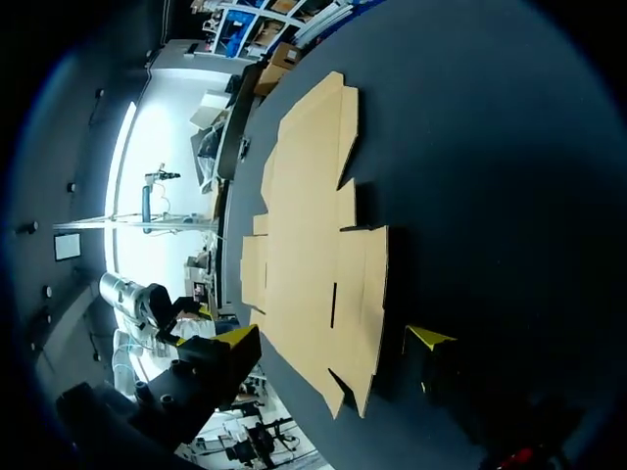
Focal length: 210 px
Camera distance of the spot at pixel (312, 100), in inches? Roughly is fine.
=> That's 10 inches.
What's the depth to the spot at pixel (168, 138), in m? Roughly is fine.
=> Approximately 2.07 metres.
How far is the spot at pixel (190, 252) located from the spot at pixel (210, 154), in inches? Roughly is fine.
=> Roughly 60 inches.
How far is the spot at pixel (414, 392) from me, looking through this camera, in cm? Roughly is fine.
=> Roughly 11 centimetres from the viewpoint.
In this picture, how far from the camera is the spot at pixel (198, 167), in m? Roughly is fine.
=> Maybe 2.40 metres.
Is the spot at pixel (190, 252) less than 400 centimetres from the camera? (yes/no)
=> Yes
